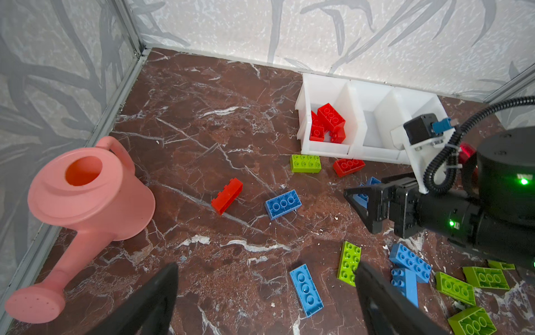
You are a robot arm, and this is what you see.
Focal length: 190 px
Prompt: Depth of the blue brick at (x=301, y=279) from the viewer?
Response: Close to 0.317 metres.

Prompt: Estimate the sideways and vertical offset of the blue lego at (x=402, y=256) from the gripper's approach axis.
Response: In gripper coordinates, pointing the fingers straight at the blue lego at (x=402, y=256) calls for a shift of 0.257 metres right and 0.209 metres down.

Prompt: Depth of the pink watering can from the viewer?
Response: Close to 0.221 metres.

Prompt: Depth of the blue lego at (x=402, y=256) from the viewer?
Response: Close to 0.350 metres.

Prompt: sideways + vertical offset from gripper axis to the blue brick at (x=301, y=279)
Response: To line the gripper up with the blue brick at (x=301, y=279) in its own frame, it should move 0.062 metres right and 0.214 metres down.

